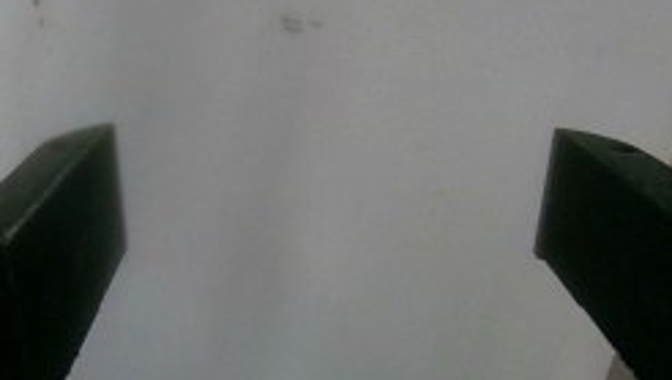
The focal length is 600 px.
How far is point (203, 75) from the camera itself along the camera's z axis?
9.08 inches

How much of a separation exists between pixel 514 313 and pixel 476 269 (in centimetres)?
2.5

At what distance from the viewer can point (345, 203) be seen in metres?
0.25

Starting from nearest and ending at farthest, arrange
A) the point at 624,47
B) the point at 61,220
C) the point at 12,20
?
the point at 61,220 < the point at 12,20 < the point at 624,47

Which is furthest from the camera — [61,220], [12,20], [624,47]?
[624,47]

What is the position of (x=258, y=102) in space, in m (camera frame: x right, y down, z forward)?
(-0.032, -0.035, 0.235)

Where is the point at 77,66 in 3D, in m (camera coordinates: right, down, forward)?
(-0.104, -0.049, 0.226)

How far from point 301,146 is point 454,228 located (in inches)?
2.81

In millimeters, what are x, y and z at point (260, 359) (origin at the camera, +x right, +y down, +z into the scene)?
(-33, 71, 256)

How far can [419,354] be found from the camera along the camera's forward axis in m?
0.26

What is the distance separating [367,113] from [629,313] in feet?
0.52

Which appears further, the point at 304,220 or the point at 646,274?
the point at 304,220

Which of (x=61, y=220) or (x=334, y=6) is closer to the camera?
(x=61, y=220)

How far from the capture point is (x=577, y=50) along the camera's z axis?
0.24m

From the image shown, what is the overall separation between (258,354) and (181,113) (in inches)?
4.18

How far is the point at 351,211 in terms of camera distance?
0.25 meters

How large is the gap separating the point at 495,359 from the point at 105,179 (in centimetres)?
21.0

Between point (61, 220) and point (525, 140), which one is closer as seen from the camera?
point (61, 220)

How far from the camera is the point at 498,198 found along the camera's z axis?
0.25 meters

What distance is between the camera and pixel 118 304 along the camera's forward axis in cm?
24.6

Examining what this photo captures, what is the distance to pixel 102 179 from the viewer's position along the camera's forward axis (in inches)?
3.79

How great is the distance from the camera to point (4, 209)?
0.07 meters

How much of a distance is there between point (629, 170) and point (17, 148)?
22.2cm
